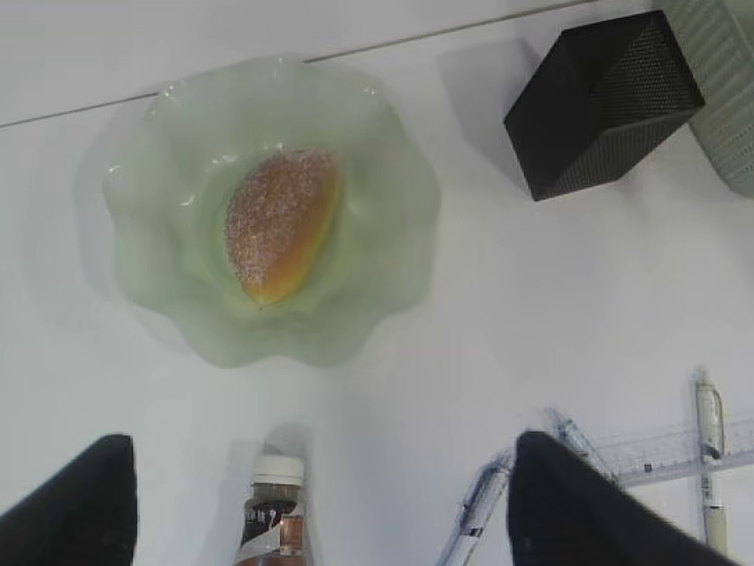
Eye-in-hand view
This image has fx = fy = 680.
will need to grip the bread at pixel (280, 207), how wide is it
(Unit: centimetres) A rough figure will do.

7 centimetres.

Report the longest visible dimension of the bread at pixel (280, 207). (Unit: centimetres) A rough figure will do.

10 centimetres.

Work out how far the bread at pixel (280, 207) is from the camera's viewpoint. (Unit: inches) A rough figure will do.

17 inches.

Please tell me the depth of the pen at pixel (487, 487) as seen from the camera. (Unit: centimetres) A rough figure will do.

45 centimetres.

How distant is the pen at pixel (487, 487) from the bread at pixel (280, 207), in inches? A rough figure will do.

9 inches.

